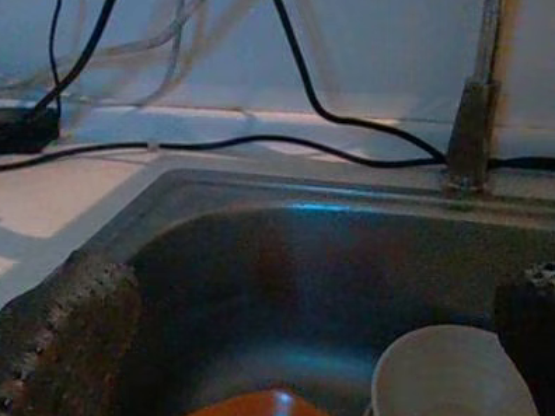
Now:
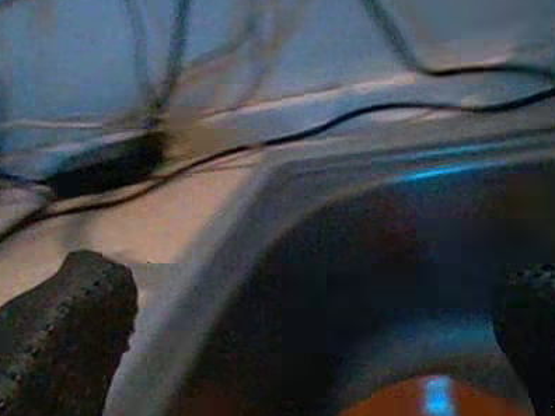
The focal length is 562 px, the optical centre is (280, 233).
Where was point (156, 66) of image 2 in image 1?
[65, 42]
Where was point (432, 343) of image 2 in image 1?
[282, 363]
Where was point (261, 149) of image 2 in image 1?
[154, 150]
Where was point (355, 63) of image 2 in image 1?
[263, 92]
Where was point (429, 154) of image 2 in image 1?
[314, 190]
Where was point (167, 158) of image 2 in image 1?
[59, 137]
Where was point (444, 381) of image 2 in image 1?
[291, 399]
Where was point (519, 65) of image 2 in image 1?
[402, 131]
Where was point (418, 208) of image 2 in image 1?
[295, 235]
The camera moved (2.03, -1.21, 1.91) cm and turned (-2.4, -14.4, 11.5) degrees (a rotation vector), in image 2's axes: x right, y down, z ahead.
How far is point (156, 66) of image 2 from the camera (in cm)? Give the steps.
Same point in image 1: (65, 42)
Lens distortion: small
Without the rotation = (65, 42) rotated by (2.4, 14.4, -11.5) degrees = (180, 60)
Disparity in x = 180 - 156 = 24 px
Pixels from centre = 180 - 280 = -100 px
Depth = (focal length × move right - pixels from centre × move ahead) / disparity = (562 × 2.03 - (-100) × 1.91) / 24 = (1140.86 - (-191)) / 24 = 1331.86 / 24 = 55.5 cm
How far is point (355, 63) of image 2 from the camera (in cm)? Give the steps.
Same point in image 1: (263, 92)
Lens distortion: small
Without the rotation = (263, 92) rotated by (2.4, 14.4, -11.5) degrees = (374, 56)
Disparity in x = 374 - 355 = 19 px
Pixels from centre = 374 - 280 = 94 px
Depth = (focal length × move right - pixels from centre × move ahead) / disparity = (562 × 2.03 - 94 × 1.91) / 19 = (1140.86 - 179.54) / 19 = 961.32 / 19 = 50.6 cm
